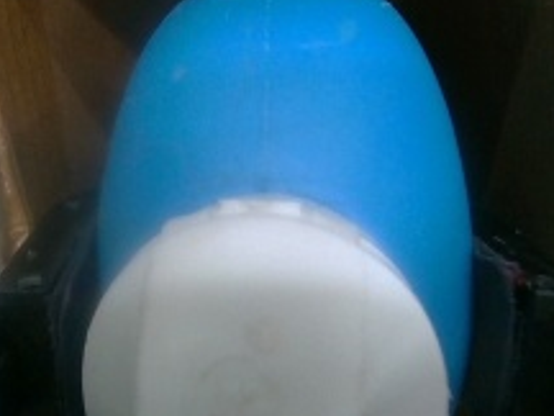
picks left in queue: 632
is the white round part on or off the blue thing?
Looks to be on it
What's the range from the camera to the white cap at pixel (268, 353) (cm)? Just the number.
5.9
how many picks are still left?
632 picks
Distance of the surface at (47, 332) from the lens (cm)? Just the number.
6.7
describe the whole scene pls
A rounded blue plastic object with a large white disc-like part at its front fills most of the view. Dark, blocky parts sit at the left and right edges. Behind it is a dark background, with a brown wood-like surface at the left, and the picture is a bit blurry.
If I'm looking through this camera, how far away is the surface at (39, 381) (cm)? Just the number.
6.9
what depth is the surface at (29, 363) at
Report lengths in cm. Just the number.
6.8
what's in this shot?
A close-up of a smooth, rounded blue plastic object with a round white cap-like part at the front, between dark parts on either side.
